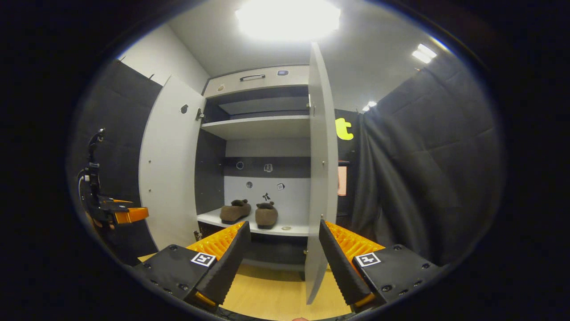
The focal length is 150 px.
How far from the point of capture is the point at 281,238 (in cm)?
70.2

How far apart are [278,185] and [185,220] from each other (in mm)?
501

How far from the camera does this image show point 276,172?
0.76 meters

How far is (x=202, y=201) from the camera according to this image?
1.877 ft

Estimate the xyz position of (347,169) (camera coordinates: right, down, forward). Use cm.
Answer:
(50.7, 5.2, 107.9)

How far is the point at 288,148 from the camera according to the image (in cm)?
76.8

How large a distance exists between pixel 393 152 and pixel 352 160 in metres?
0.37

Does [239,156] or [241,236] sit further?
[239,156]

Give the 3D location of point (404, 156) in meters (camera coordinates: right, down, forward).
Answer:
(0.752, -0.056, 0.668)

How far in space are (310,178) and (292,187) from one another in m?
0.11

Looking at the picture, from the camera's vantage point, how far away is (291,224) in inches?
20.52

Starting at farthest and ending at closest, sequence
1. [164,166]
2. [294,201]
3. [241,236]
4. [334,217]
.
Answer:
[294,201], [164,166], [334,217], [241,236]

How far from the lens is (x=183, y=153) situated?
0.45 metres

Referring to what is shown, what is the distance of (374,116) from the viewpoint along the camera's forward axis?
98.4cm

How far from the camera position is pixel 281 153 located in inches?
30.29

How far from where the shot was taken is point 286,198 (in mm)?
737

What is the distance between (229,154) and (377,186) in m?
1.09

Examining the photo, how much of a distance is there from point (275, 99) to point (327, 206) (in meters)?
0.62

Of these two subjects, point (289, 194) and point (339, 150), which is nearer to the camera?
point (289, 194)

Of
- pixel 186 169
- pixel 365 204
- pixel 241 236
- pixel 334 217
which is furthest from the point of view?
pixel 365 204

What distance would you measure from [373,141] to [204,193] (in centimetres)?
125.1

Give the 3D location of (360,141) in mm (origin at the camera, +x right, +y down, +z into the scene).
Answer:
(642, -222, 1088)

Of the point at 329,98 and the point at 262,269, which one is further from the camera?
the point at 262,269
